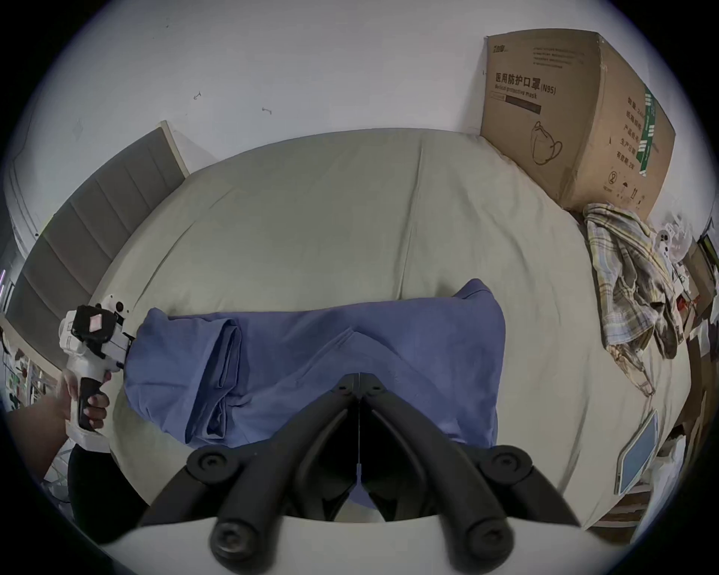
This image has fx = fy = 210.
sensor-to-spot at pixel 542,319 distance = 190 mm
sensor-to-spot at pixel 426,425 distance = 63 mm
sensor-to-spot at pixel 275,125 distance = 714 mm
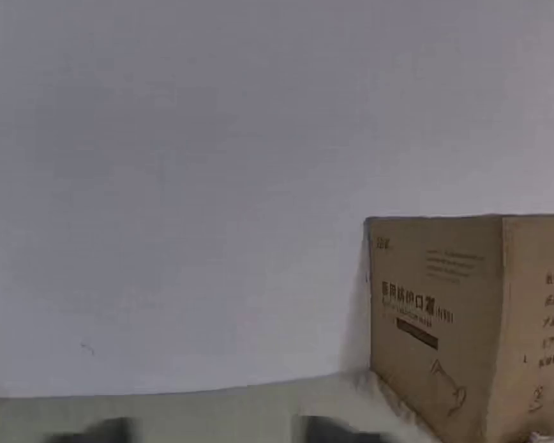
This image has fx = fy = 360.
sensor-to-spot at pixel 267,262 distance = 1104 mm
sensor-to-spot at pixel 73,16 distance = 997 mm
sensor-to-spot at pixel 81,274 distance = 992 mm
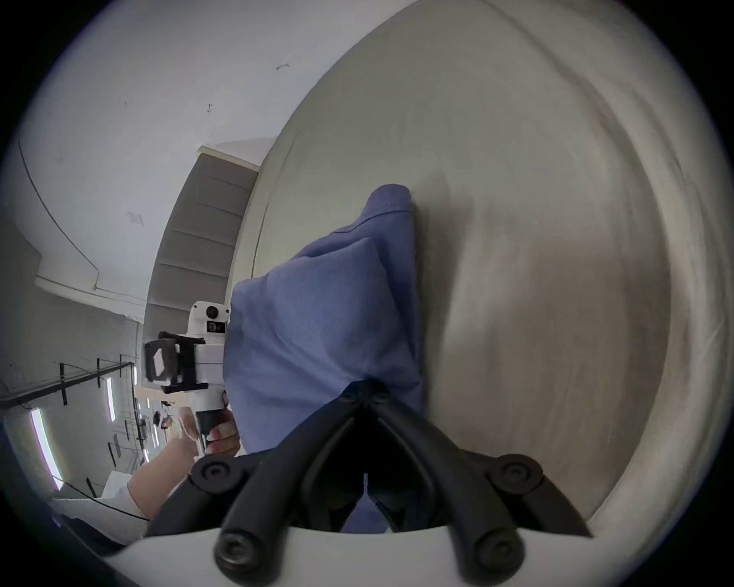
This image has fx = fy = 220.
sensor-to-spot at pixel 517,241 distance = 72 mm
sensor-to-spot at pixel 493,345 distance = 73 mm
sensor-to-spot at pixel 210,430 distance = 181 mm
